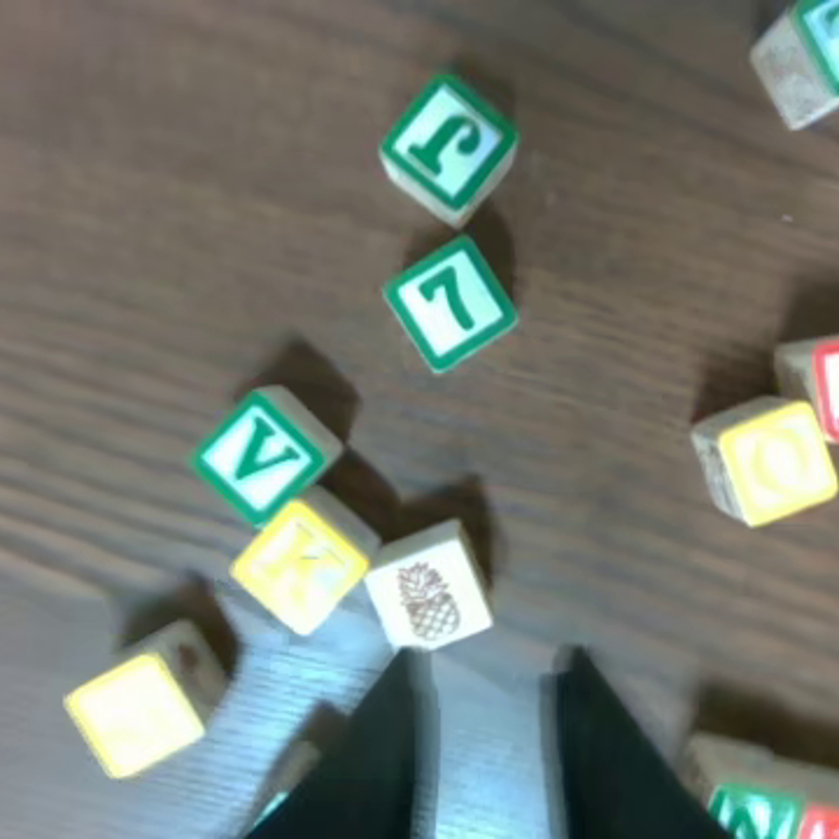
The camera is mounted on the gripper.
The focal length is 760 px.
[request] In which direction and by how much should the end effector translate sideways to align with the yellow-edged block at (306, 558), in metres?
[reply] Left by 0.051 m
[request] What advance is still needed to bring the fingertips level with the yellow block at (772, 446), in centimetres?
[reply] 12.7 cm
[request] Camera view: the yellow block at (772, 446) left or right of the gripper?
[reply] Right
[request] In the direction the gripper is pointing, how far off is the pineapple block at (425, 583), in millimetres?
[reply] 109 mm
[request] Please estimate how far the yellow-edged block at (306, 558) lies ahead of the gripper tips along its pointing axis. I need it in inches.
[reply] 4.4 in
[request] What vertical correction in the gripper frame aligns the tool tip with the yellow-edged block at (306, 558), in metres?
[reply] Down by 0.063 m
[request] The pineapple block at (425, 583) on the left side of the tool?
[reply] Yes
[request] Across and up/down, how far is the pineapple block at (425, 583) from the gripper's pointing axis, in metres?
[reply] Left by 0.016 m, down by 0.070 m
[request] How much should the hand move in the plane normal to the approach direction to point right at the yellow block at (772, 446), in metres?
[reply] Right by 0.087 m, down by 0.033 m
